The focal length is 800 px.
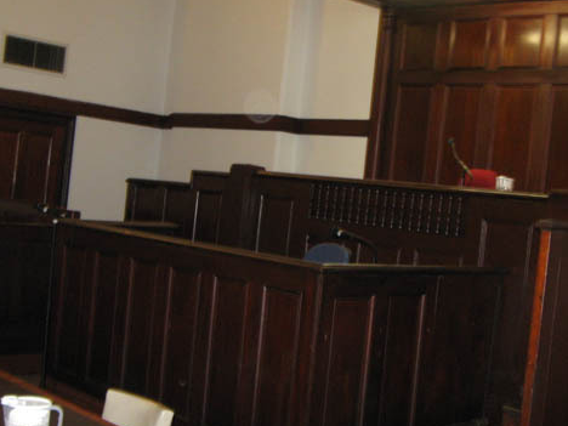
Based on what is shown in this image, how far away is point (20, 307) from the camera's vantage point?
22.5ft

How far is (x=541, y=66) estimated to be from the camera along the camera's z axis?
6362 mm

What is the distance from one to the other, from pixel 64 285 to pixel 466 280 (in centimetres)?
254

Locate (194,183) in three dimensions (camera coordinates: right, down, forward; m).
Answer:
(-0.74, -0.25, 6.77)

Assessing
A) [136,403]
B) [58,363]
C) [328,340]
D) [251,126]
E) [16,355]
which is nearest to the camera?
[136,403]

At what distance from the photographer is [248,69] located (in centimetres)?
877

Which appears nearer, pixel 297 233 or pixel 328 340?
pixel 328 340

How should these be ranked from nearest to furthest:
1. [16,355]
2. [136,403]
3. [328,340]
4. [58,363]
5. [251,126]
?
1. [136,403]
2. [328,340]
3. [58,363]
4. [16,355]
5. [251,126]

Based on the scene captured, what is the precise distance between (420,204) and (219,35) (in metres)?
4.87

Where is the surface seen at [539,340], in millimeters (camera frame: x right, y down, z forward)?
(1021, 511, 3158)

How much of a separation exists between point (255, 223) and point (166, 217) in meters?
1.29

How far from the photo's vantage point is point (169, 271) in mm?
4364

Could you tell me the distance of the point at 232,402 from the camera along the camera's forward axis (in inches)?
154

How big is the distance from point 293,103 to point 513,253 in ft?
14.1

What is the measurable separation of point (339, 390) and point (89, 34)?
6.77m

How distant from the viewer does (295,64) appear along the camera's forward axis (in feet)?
27.5

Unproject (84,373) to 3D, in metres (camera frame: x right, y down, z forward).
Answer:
(-1.19, 0.96, 4.93)

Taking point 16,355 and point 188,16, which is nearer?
point 16,355

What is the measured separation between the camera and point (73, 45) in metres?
9.13

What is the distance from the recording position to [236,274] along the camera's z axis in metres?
3.95

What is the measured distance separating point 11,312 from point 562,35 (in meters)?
5.04

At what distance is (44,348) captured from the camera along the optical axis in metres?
5.25

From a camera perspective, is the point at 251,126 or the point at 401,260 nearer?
the point at 401,260
